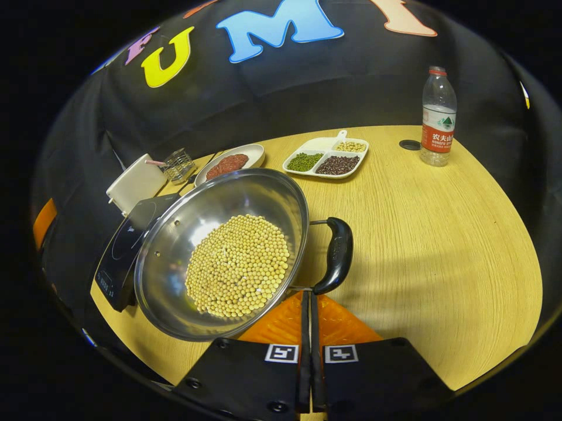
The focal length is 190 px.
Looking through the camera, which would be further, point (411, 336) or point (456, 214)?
point (456, 214)

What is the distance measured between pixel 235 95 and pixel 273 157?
0.32 meters

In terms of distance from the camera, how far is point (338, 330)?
0.08 metres

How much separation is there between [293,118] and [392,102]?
1.031ft

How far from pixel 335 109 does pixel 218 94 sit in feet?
1.35

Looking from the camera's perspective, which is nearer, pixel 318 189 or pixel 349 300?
pixel 349 300

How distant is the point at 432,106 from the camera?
0.18m

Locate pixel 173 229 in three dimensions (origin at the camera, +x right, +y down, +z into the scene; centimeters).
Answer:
(-19.0, 3.6, 29.0)

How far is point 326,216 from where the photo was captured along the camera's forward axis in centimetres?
26.5

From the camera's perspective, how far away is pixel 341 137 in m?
0.40

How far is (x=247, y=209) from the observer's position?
0.995ft

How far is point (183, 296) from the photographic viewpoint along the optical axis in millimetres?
221

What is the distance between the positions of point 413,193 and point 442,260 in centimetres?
12.8

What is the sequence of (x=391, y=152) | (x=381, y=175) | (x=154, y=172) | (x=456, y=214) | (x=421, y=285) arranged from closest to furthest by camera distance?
(x=421, y=285) → (x=456, y=214) → (x=381, y=175) → (x=391, y=152) → (x=154, y=172)

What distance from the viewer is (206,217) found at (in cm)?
31.4

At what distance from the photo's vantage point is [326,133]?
49.9cm

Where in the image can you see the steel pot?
[221,251]

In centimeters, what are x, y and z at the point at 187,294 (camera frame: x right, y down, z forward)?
(-14.3, 13.5, 22.6)

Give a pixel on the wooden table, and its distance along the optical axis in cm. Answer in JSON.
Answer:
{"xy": [432, 245], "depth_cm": 16.2}
